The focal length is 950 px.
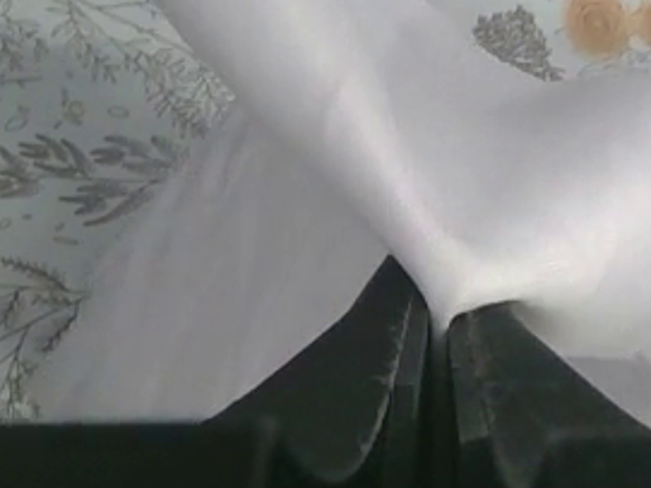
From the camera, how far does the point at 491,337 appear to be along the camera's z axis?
0.328 feet

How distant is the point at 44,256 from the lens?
0.393 meters

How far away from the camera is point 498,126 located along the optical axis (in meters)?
0.151

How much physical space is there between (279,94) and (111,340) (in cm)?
24.7

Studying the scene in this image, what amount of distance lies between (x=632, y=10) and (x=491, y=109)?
0.371 metres

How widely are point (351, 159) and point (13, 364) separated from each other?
28.6cm

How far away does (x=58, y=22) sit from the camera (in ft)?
1.293

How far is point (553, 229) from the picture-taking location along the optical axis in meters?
0.147

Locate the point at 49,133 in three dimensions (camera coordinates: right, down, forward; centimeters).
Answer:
(-11.0, -4.5, 39.3)

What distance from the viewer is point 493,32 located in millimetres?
455

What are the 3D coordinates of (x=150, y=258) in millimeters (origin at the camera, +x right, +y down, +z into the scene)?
(-66, 5, 376)

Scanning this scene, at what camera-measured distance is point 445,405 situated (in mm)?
96

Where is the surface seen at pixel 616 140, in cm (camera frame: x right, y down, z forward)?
(4.9, -1.7, 15.5)

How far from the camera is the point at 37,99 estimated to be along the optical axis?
392 mm

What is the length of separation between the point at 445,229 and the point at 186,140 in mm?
286

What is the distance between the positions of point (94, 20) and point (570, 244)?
299 mm

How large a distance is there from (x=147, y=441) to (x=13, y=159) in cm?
37.5

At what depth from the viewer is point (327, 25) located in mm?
141
